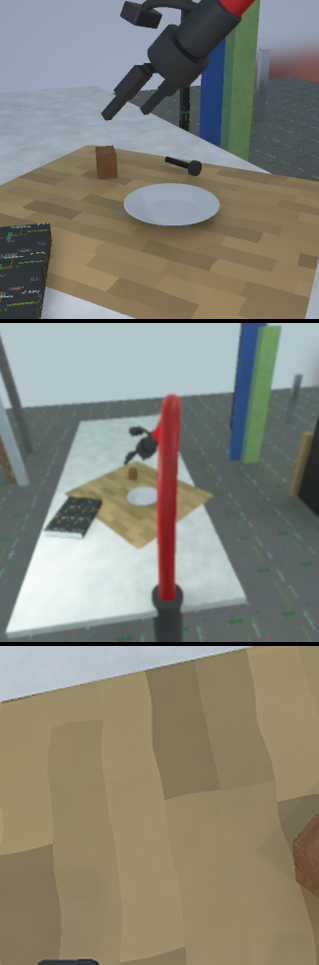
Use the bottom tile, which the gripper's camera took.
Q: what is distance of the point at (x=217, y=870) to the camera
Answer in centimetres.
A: The z-distance from the camera to the point at (x=217, y=870) is 28.5cm.
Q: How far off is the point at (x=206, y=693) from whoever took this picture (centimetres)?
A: From where the picture was taken, the point at (x=206, y=693) is about 33.2cm away.
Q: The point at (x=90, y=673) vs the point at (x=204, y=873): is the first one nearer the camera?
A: no
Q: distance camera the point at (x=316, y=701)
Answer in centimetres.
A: The estimated depth of the point at (x=316, y=701) from the camera is 31.3cm.
